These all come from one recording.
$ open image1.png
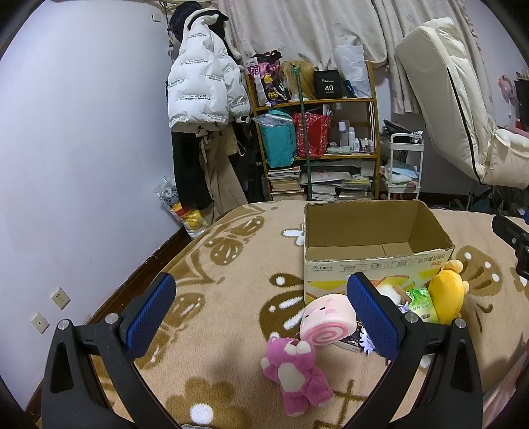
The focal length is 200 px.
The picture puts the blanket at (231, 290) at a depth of 36.1 cm.
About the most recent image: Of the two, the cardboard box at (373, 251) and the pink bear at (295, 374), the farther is the cardboard box.
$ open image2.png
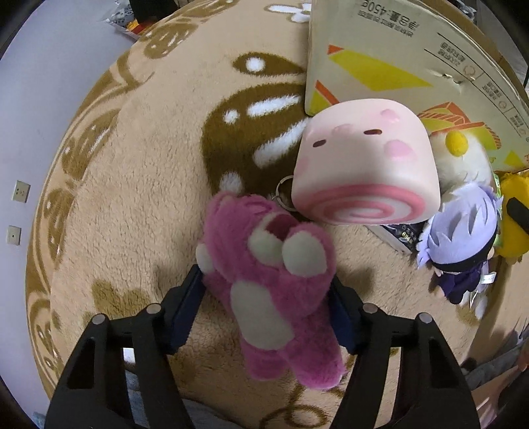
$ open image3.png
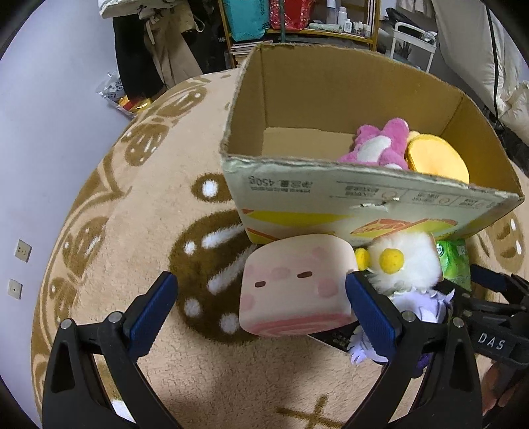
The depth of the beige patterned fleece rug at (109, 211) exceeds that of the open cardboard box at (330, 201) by 12.8 cm.
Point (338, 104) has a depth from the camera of 17.9 cm.
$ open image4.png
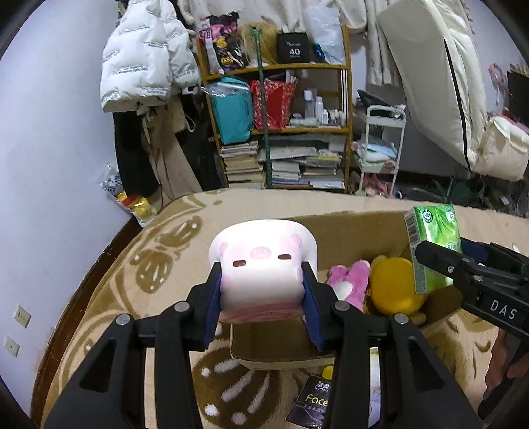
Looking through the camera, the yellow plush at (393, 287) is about 20.3 cm away.
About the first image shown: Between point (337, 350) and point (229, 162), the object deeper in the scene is point (229, 162).
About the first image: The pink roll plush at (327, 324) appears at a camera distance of 21.4 cm.
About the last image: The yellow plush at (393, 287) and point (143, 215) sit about 114.0 cm from each other.
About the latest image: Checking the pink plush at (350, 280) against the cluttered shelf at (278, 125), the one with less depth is the pink plush.
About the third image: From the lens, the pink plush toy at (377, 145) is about 14.5 cm away.
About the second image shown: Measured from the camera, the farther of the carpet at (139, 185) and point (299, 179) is the carpet at (139, 185).
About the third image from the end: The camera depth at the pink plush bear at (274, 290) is 8.1 cm.
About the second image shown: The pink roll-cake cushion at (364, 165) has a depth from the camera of 6.9 cm.
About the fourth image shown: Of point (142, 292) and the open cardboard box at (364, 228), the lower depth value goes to the open cardboard box at (364, 228).
